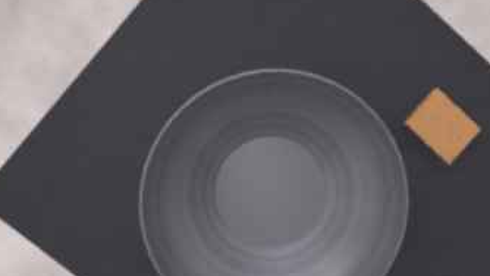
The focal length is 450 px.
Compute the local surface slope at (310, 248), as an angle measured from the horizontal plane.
30 deg
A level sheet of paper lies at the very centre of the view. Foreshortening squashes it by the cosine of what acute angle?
4 deg
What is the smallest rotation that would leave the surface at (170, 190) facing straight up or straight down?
42 deg
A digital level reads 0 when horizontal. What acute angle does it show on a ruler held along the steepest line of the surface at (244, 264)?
33 deg
